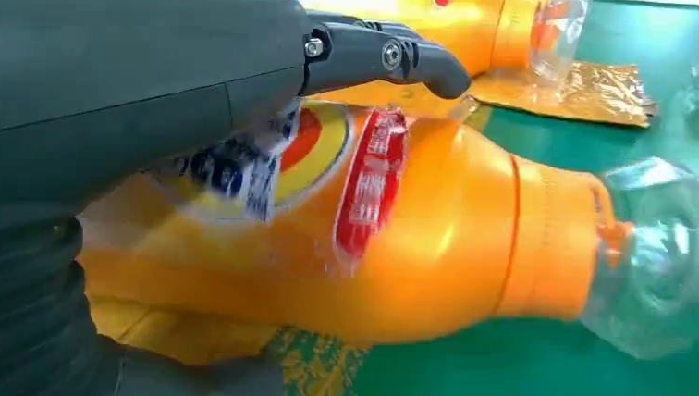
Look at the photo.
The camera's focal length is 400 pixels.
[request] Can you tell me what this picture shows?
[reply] A dark robotic gripper is positioned over an orange bottle with a clear cap, lying on its side, with another similar bottle behind it.
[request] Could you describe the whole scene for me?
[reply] A dark mechanical hand with a ribbed, flexible-looking part reaches in from the left over an orange bottle with red and yellow markings and a clear cap. A similar bottle lies at the top of the view, near a shiny gold-colored flat item. Everything rests on a green surface, and part of the picture is blurry.
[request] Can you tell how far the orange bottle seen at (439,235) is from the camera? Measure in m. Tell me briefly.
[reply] 0.113 m from the camera.
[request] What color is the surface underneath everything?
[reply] Green
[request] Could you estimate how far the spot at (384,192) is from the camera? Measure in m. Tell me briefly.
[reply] Looks like 0.117 m.
